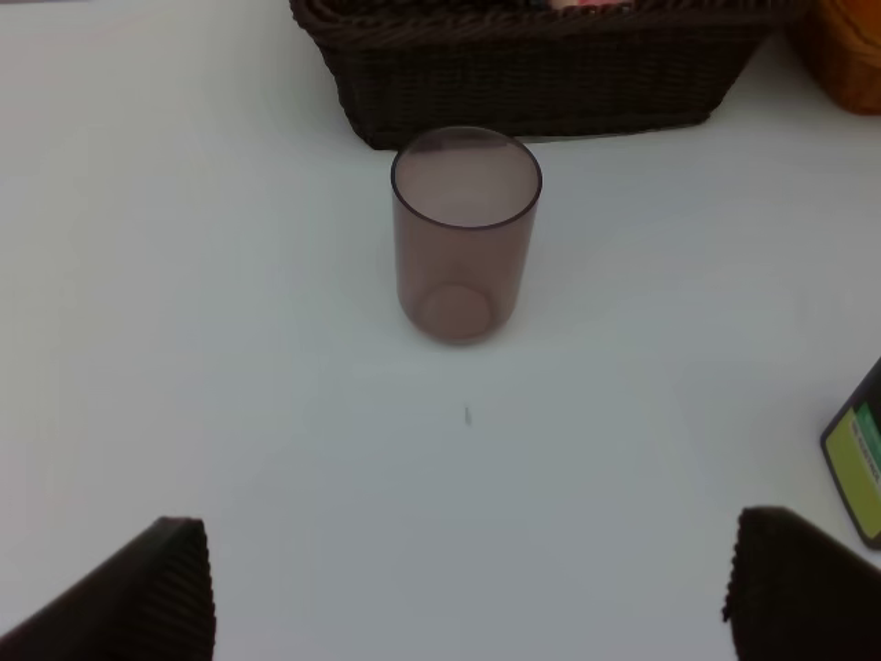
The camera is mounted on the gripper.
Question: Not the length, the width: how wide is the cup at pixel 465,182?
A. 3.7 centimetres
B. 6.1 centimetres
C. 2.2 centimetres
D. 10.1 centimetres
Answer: B. 6.1 centimetres

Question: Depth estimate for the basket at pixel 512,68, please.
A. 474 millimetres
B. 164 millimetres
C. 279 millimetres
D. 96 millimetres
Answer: A. 474 millimetres

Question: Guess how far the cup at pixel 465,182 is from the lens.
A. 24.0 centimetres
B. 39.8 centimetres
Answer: B. 39.8 centimetres

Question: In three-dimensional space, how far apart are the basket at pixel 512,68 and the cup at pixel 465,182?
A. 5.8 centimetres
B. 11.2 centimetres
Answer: B. 11.2 centimetres

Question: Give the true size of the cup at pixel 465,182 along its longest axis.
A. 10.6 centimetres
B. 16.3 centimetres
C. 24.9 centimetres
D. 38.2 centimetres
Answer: A. 10.6 centimetres

